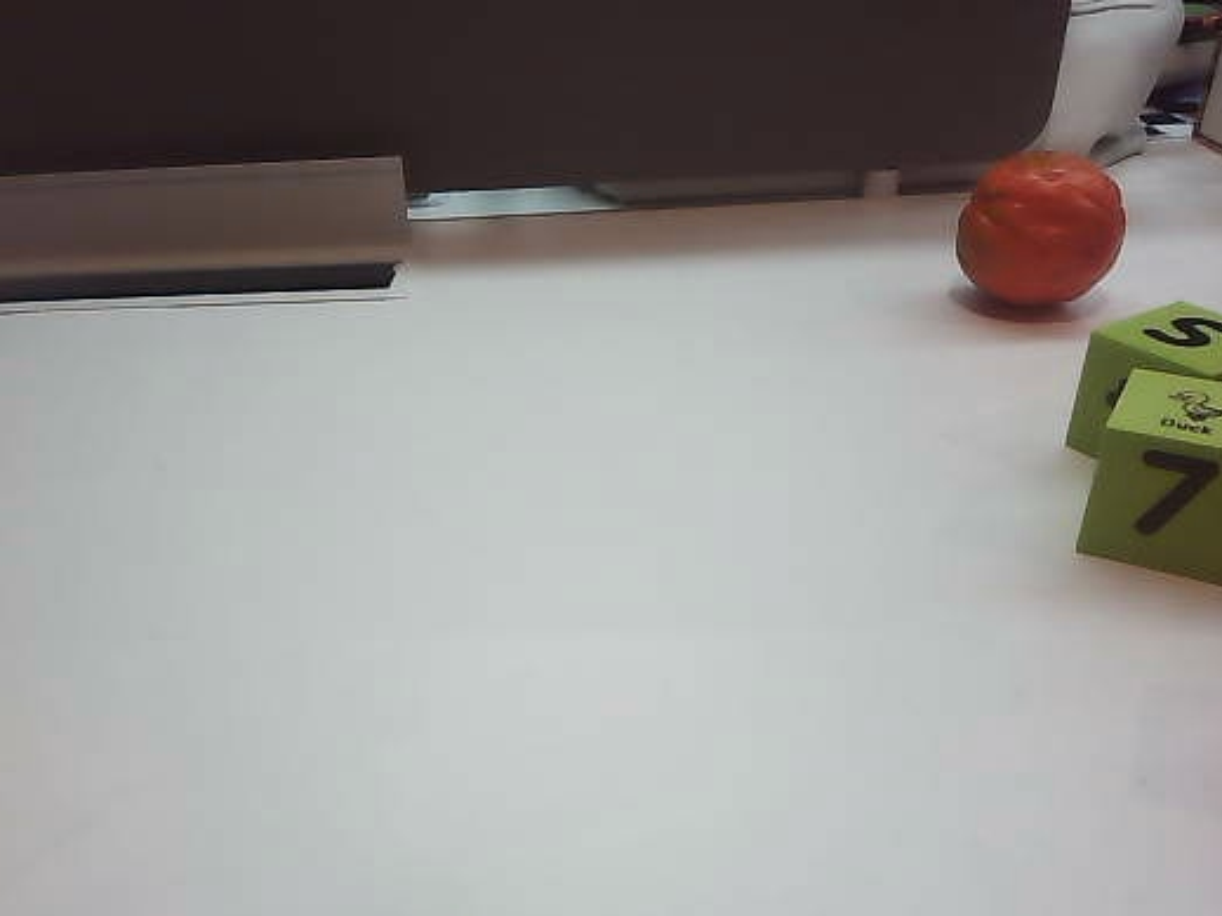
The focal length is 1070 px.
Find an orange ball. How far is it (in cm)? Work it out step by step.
Location: (1039, 222)
Opposite edges: (1040, 151), (1040, 304)
Apparent size = 304 - 151 = 153 px
Real size ≈ 7.5 cm
Depth = focal length · real size / apparent size = 1070 · 7.5 / 153 = 52.5 cm
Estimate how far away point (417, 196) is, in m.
0.795
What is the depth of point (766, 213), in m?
0.735
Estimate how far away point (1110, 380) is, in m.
0.422
